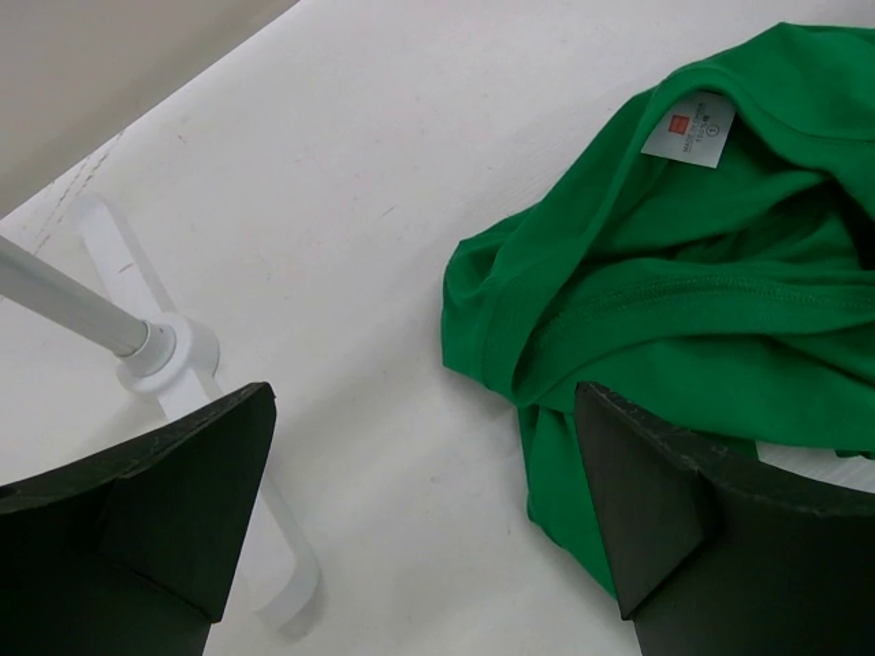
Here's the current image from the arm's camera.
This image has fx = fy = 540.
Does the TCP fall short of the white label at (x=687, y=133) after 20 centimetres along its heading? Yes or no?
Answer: no
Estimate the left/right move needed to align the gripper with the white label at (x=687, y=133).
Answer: My estimate is 4.7 inches right.
